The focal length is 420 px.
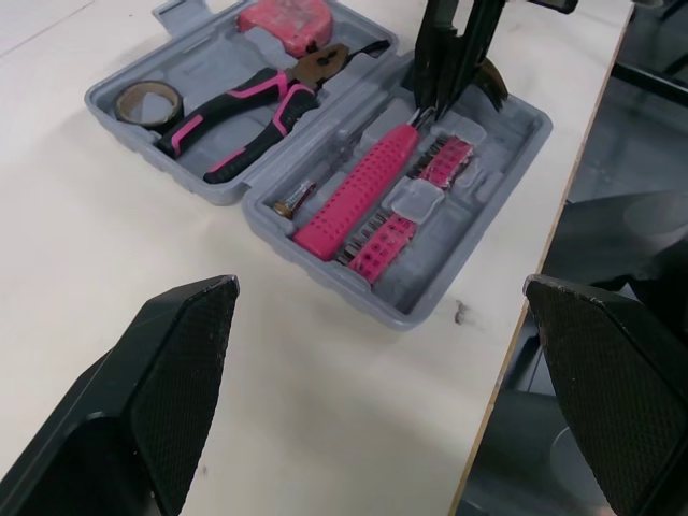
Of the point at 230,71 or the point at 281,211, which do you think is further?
the point at 230,71

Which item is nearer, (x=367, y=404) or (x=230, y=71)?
(x=367, y=404)

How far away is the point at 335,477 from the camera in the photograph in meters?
0.191

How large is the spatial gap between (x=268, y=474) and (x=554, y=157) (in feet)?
0.919

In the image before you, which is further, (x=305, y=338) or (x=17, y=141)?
(x=17, y=141)

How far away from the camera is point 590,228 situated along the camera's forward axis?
0.421m

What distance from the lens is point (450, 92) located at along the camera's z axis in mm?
261

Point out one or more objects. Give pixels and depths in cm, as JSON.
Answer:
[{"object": "pink tape measure", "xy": [282, 19], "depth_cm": 31.8}, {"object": "tape roll", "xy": [148, 102], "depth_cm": 27.3}]

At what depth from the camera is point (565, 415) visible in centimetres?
8.5

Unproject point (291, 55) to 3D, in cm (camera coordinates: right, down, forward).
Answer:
(-3.9, -14.8, 31.5)

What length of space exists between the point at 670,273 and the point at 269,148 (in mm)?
348

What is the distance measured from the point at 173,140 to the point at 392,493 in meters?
0.224

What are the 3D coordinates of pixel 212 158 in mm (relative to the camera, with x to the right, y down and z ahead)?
(-81, -59, 261)

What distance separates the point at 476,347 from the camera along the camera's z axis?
0.229 meters

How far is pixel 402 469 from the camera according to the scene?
0.644 feet

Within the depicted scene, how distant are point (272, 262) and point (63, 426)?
0.603 feet

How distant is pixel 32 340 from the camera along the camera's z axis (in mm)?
203

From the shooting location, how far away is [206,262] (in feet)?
0.763
